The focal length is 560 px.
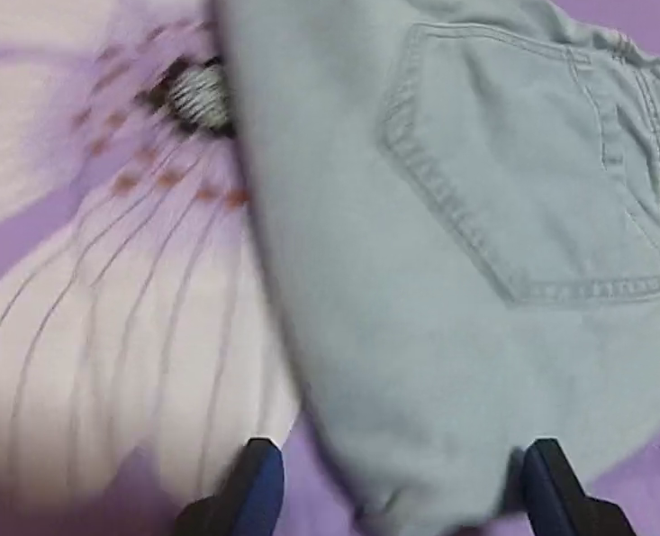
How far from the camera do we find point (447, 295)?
132 millimetres

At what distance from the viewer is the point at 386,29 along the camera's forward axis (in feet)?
0.523

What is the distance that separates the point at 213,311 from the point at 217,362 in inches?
0.53

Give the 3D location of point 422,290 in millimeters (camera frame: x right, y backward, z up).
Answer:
(22, -131, -5)

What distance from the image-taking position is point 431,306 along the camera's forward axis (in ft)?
0.424

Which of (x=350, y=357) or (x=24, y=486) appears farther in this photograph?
(x=350, y=357)

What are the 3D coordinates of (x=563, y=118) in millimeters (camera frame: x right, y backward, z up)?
(79, -174, 53)

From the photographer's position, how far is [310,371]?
124mm

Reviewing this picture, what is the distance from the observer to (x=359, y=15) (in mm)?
160

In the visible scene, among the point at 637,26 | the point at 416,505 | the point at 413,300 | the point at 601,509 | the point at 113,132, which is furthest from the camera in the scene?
the point at 637,26

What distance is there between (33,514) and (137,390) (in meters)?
0.036

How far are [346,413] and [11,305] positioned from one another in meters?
0.082

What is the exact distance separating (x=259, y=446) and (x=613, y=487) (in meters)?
0.108

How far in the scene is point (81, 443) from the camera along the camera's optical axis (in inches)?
4.06

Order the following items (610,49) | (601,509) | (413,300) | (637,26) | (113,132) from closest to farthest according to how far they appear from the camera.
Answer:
(601,509)
(413,300)
(113,132)
(610,49)
(637,26)

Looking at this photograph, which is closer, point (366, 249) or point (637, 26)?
point (366, 249)

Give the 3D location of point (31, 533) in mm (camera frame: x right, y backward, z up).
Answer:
(-62, -89, -50)

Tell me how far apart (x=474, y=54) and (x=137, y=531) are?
16.5 centimetres

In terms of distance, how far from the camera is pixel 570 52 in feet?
0.633

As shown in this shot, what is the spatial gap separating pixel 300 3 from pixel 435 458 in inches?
5.60

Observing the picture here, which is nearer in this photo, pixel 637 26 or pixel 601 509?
pixel 601 509

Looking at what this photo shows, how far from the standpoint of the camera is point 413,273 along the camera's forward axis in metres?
0.132

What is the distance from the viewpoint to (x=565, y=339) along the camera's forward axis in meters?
0.137
